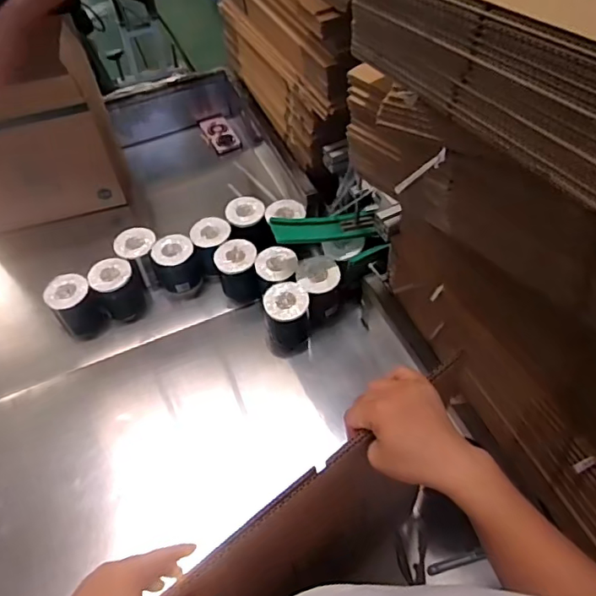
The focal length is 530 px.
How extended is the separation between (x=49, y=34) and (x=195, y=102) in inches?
24.46

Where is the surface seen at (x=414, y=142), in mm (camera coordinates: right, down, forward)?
(151, -201, 686)

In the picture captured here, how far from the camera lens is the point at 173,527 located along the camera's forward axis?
1.013m

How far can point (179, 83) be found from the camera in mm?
1466

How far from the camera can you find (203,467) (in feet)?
3.501

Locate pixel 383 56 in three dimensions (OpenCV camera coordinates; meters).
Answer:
(0.099, -0.280, 0.614)

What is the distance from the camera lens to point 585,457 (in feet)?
2.347

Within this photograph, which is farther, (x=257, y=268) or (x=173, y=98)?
(x=173, y=98)

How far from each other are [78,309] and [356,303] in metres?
0.598

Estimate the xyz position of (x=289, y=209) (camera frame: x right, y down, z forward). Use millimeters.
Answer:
(-20, -202, 1217)

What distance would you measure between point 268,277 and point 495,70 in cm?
70.8

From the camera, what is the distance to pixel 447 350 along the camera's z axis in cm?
91.7

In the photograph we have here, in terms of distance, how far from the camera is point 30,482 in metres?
1.004

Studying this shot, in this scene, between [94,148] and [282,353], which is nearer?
[282,353]

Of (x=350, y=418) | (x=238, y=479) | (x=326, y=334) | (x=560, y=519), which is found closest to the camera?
(x=350, y=418)

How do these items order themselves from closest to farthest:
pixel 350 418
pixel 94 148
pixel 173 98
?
pixel 350 418, pixel 94 148, pixel 173 98

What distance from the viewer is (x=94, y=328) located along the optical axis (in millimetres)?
1164

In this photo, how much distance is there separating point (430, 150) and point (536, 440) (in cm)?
45.1

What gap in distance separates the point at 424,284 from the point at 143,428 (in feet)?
2.054

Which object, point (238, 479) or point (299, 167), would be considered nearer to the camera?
point (238, 479)

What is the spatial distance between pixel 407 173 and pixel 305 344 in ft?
1.773

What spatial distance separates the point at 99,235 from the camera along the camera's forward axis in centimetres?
141.6

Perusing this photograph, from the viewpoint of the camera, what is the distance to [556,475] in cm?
76.2
